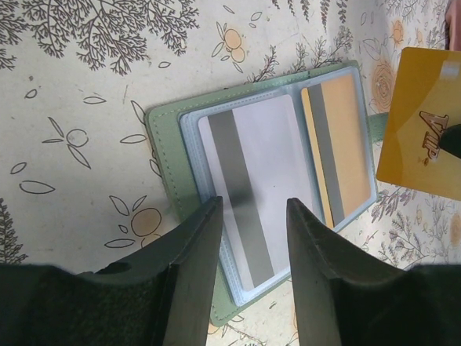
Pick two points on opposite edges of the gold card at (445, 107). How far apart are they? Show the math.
True size ~ 8.1 cm
Opposite edges: (424, 191), (459, 52)
Size in the image = sqrt((459 - 424)**2 + (191 - 52)**2) = 143 px
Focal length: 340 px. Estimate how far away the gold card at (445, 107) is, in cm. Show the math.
Depth = focal length * true size / size in the image = 340 * 8.1 / 143 = 19.3 cm
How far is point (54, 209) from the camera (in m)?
0.114
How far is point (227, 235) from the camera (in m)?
0.152
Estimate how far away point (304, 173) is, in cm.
18.5
